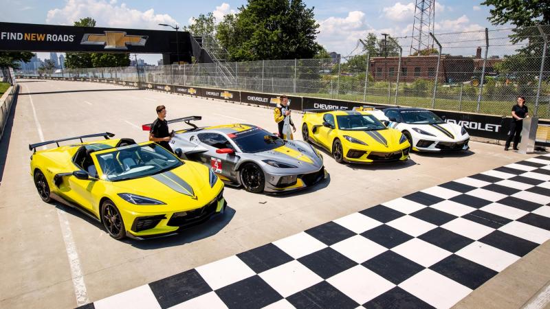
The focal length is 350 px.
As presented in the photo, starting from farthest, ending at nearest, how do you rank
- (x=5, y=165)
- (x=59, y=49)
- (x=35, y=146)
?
1. (x=59, y=49)
2. (x=5, y=165)
3. (x=35, y=146)

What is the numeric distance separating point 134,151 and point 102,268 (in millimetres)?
2106

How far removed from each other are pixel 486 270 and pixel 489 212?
2.05 meters

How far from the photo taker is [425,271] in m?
4.10

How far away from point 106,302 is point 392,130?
760cm

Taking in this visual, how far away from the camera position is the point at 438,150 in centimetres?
948

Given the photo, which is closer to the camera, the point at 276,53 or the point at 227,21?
the point at 276,53

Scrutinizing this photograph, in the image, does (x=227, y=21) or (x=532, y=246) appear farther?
(x=227, y=21)

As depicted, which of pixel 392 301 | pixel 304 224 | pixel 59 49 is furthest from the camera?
pixel 59 49

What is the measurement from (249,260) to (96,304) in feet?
5.69

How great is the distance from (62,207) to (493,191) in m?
8.15

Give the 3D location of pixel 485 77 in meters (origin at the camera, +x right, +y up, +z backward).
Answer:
(7.49, 2.76, -12.37)

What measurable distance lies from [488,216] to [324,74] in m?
15.1

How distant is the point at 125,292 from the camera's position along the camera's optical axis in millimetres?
3818

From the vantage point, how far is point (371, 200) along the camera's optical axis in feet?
21.1

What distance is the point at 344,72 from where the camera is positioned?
18359mm

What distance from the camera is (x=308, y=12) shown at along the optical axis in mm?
43969

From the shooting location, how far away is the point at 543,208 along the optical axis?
597cm

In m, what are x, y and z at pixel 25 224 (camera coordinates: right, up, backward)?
(-4.02, -1.14, -5.59)

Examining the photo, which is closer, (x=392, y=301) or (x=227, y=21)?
(x=392, y=301)

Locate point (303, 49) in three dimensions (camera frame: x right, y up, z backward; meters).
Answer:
(3.58, 13.23, -43.50)

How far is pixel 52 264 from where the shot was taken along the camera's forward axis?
4414mm

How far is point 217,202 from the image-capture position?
17.5ft
